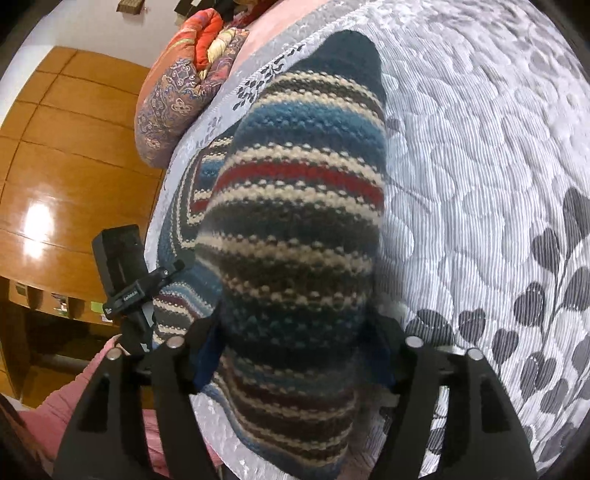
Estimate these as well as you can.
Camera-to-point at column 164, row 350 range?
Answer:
About 65 millimetres
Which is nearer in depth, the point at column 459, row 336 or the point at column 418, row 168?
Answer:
The point at column 459, row 336
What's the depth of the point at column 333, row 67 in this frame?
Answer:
About 93 millimetres
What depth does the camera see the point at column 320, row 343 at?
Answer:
About 82 millimetres
